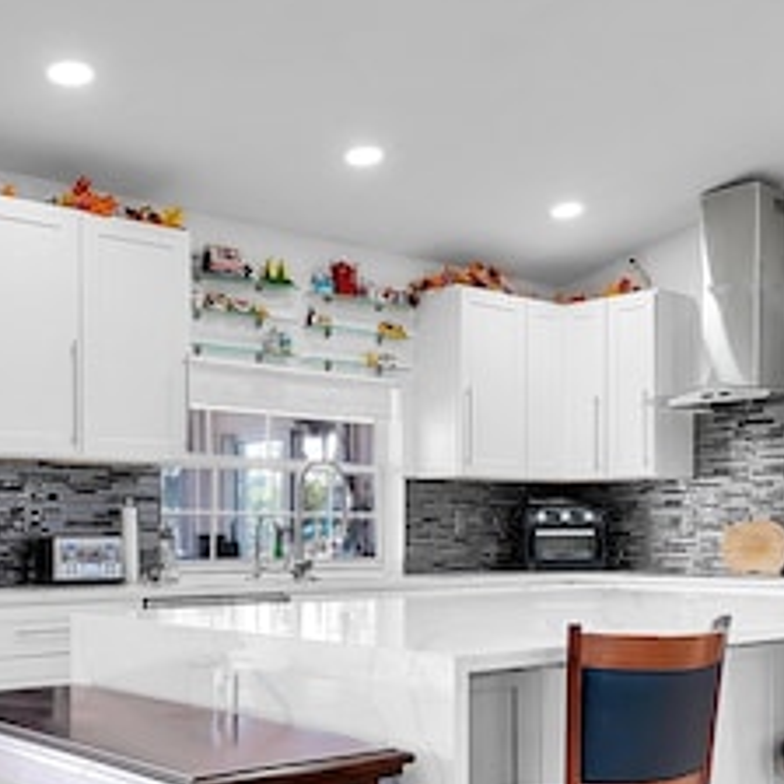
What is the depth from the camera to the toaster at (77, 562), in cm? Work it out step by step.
Opposite edges: (28, 560), (125, 558)
Real span across the line of sight ≈ 38.1 cm
Span in pixels = √((125 − 28)² + (560 − 558)²) = 97 px
Focal length ≈ 1240 px
Distance = focal length × real span ÷ span in pixels = 1240 × 38.1 ÷ 97 = 487.1 cm
